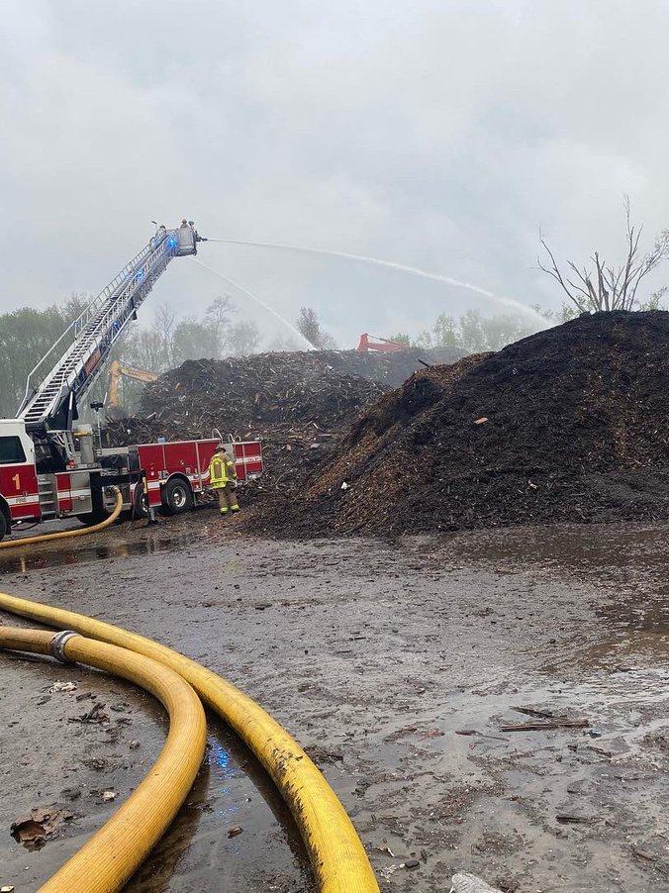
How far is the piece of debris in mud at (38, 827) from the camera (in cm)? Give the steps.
Endpoints: (18, 843), (57, 807)
Actual size ≈ 21.1 cm
Apparent size = sqrt((57 - 18)^2 + (843 - 807)^2) = 53 px
Focal length ≈ 740 px
Distance = focal length * actual size / apparent size = 740 * 21.1 / 53 = 294.6 cm
